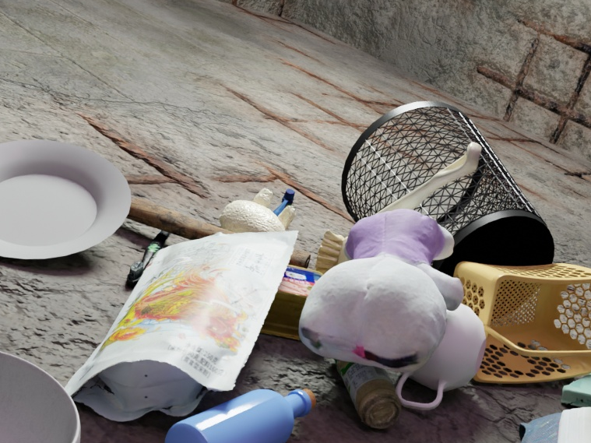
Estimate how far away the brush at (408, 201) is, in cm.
77.4
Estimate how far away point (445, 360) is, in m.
0.66
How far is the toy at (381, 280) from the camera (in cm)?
66.5
